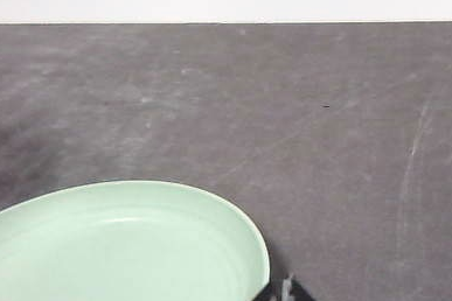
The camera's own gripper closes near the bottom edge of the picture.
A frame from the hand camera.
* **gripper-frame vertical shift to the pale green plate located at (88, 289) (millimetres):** down: 91
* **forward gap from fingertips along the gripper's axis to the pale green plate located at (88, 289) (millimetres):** 150
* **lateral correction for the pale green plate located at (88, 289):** left
